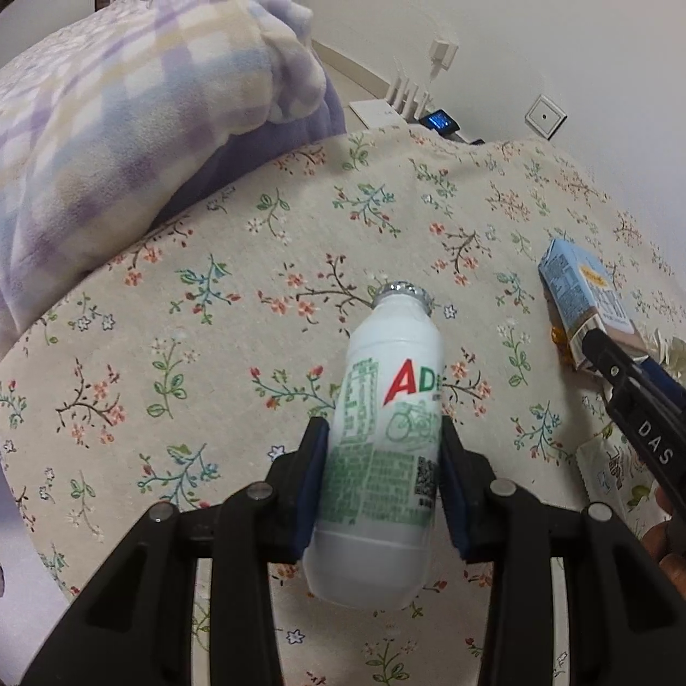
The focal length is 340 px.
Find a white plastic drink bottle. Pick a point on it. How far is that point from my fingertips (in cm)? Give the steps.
Where the fingertips would meet: at (378, 430), depth ≈ 13.1 cm
White plastic drink bottle: at (366, 557), depth ≈ 7.6 cm
Forward = object depth - fingertip depth = 7.6 - 13.1 = -5.5 cm
Right of the fingertips ≈ -0.3 cm
Down from the fingertips ≈ 2.3 cm
Total distance = √(forward² + right² + down²) = √((-5.5)² + (-0.3)² + 2.3²) = 6.0 cm
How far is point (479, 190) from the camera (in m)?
0.285
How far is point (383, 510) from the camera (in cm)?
8.3
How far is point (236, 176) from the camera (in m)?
0.194
